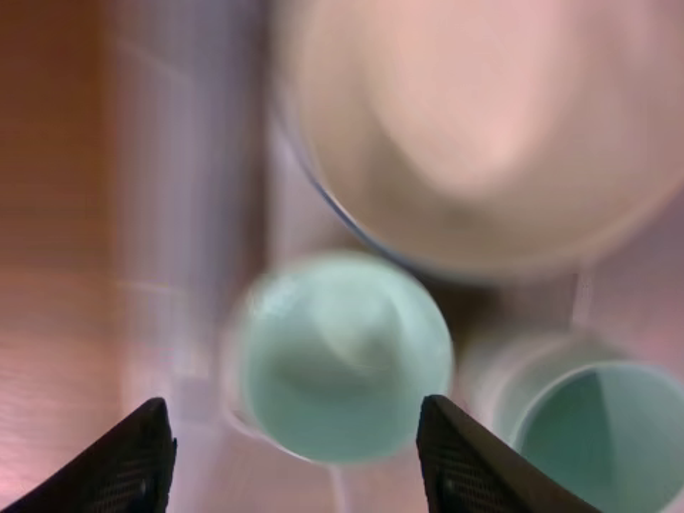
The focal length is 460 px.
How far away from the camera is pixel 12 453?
1.028 ft

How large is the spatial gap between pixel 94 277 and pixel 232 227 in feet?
0.329

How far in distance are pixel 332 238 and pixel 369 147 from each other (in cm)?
6.5

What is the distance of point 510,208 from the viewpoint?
28.1 cm

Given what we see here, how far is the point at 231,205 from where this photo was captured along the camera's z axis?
297mm

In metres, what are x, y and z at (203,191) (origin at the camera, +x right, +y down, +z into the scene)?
(-0.090, -0.042, 0.294)

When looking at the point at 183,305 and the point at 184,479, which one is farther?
the point at 184,479

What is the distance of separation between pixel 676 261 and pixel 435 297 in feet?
0.530

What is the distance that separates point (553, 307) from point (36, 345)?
1.168ft

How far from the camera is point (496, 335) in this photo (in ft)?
1.065

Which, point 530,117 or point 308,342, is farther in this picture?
point 308,342

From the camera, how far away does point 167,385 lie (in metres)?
0.314

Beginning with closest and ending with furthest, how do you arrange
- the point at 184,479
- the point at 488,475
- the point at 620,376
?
the point at 488,475, the point at 620,376, the point at 184,479

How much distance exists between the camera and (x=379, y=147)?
0.278m

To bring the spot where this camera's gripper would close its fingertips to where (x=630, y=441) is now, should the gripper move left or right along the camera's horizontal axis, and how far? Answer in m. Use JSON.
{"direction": "right", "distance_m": 0.140}

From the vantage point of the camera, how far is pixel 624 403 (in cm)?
22.3

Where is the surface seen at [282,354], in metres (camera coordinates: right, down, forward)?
(-0.040, 0.065, 0.309)

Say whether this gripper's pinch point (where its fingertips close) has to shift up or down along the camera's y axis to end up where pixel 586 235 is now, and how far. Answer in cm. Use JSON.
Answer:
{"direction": "up", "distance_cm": 4.5}

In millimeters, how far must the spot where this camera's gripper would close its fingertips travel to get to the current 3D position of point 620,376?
180

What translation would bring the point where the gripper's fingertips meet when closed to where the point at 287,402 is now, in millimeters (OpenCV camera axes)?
(-25, 58, 195)

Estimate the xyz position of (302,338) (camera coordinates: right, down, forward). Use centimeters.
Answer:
(-2.7, 5.6, 31.4)

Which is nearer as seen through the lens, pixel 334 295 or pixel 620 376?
pixel 620 376

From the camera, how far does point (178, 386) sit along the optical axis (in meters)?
0.315

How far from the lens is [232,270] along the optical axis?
30.4 centimetres

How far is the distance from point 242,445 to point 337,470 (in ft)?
0.231

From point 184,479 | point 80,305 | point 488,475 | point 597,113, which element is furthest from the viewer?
point 184,479

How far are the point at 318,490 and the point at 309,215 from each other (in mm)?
201
